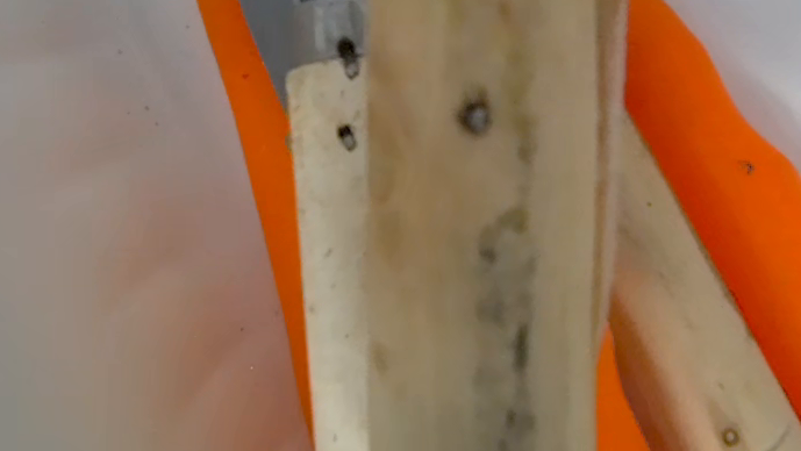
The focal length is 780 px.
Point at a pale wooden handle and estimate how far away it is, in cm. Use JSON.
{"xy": [481, 69], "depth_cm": 6.2}
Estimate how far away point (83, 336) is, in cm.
12.5
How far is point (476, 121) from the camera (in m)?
0.063
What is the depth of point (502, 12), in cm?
6.2
